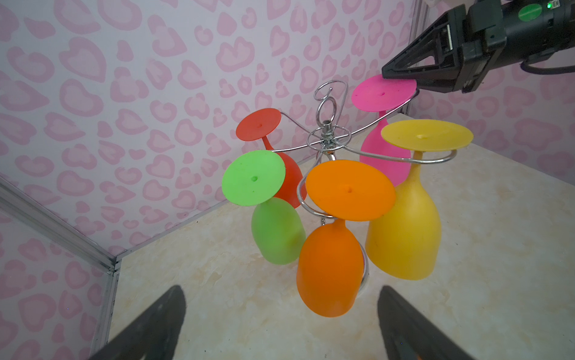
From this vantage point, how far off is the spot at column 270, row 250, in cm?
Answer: It's about 30.3 centimetres away.
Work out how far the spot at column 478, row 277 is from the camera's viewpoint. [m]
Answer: Approximately 0.411 metres.
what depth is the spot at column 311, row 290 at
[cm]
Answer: Close to 24.8 centimetres.
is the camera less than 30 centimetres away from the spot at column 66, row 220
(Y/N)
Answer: N
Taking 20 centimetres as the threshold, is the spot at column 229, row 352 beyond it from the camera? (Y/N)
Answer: Y
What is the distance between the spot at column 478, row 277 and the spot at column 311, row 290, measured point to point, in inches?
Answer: 15.1 inches or so.
